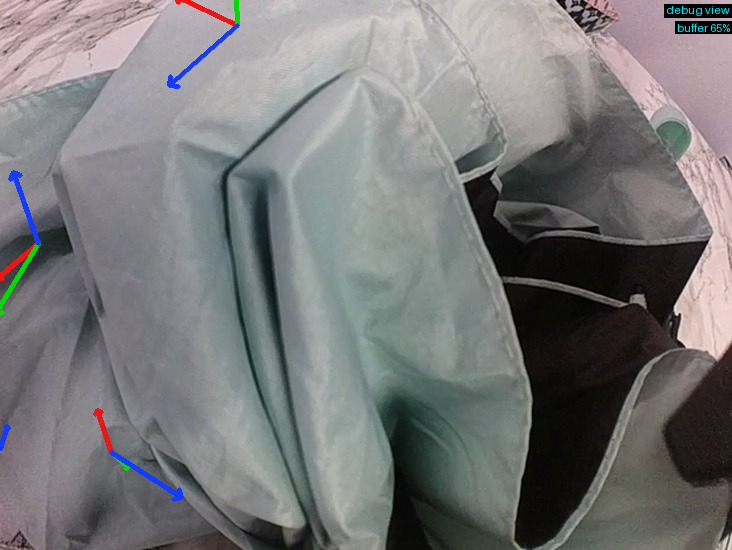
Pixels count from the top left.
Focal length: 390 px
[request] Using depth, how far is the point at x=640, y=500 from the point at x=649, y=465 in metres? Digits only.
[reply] 0.009
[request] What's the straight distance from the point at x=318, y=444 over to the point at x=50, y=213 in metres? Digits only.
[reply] 0.117
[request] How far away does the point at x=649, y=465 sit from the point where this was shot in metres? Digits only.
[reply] 0.065
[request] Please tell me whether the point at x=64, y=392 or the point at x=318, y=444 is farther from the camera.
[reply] point at x=64, y=392
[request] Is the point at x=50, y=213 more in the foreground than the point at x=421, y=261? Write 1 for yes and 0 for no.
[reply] 0
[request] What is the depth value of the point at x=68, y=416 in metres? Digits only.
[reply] 0.087
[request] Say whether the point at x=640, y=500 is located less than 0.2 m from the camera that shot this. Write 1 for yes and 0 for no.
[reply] 1
